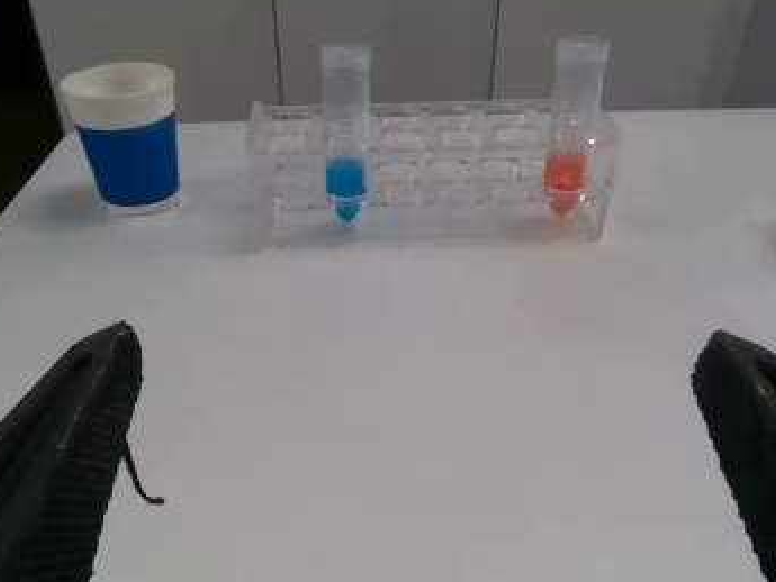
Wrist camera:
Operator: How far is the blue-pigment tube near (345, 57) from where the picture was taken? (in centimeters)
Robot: 45.4 centimeters
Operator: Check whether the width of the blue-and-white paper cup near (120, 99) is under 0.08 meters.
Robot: yep
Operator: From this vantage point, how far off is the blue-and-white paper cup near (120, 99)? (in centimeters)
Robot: 47.7 centimeters
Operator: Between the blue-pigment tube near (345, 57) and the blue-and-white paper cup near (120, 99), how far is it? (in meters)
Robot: 0.151 meters
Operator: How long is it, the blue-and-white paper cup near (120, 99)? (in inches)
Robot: 4.3 inches
